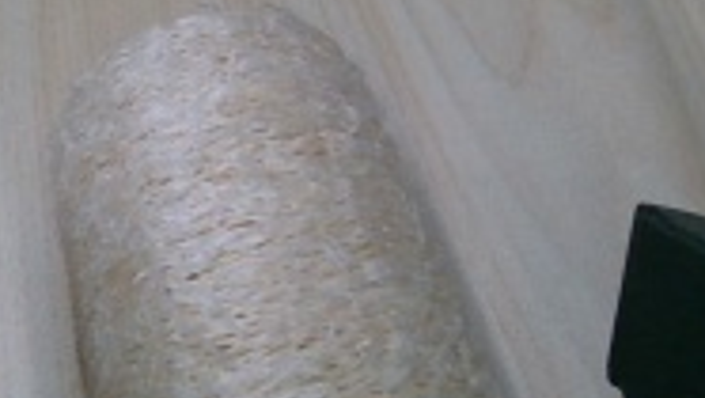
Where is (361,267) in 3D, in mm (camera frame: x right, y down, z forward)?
(1, 7, 90)

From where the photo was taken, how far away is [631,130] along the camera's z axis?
15.6cm

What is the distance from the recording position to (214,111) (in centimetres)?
9.6

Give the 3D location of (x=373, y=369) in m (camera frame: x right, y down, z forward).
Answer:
(0.002, 0.017, 0.085)

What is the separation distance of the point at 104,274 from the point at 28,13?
84 millimetres

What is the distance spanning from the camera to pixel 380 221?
95mm

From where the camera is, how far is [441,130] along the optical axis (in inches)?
5.97

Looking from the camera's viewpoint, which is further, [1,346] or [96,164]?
[1,346]

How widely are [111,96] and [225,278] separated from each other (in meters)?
0.030

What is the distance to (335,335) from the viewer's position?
0.085m

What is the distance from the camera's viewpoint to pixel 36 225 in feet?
0.443

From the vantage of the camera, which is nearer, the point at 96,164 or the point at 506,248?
the point at 96,164

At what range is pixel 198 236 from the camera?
8.9 cm

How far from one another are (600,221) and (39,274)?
9.5 cm

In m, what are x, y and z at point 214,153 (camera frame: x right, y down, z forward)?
(-0.016, -0.005, 0.093)

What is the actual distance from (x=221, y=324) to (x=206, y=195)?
1.5 centimetres

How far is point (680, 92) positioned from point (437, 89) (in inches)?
1.71

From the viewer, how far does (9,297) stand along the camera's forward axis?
0.129 meters

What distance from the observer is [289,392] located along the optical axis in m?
0.082
